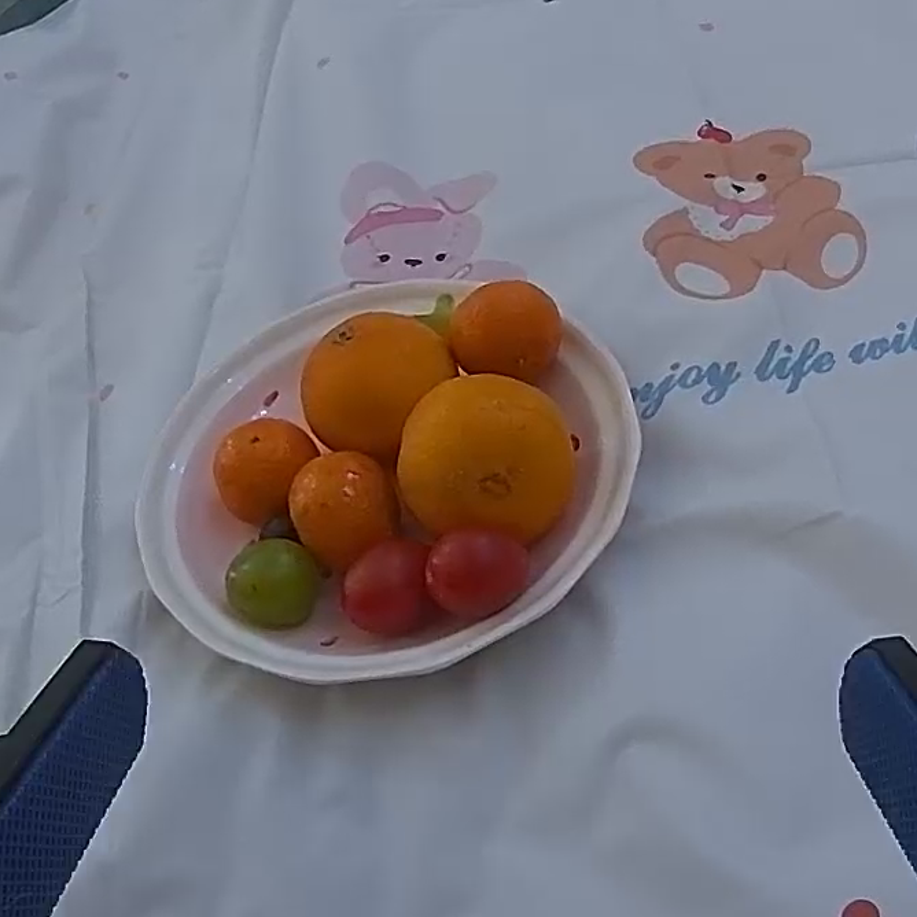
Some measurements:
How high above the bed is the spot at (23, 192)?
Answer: ~52mm
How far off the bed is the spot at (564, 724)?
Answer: ~0mm
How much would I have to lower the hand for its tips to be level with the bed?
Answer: ~132mm
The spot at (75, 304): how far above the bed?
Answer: ~19mm
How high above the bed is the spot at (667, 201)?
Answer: ~0mm
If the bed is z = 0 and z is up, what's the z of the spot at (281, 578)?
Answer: ~17mm
